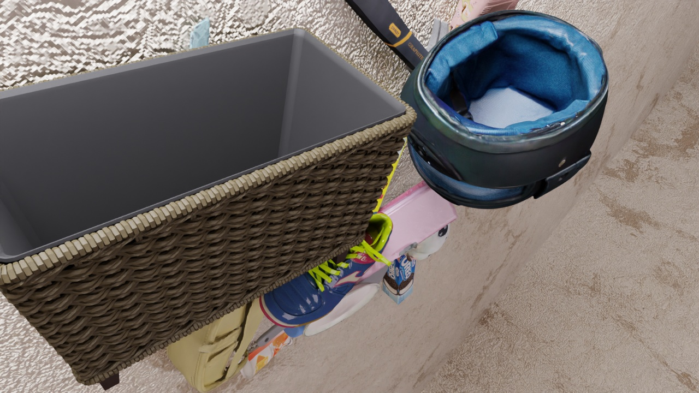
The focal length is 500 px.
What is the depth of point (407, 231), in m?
0.823
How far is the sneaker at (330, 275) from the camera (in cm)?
68.5
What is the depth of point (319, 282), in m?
0.879
